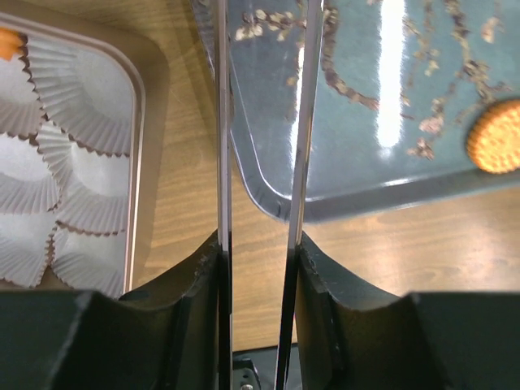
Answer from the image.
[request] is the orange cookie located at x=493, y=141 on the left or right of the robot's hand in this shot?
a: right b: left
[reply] a
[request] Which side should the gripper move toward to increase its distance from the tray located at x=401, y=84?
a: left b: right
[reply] a
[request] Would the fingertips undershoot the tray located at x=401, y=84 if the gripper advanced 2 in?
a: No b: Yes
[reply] b
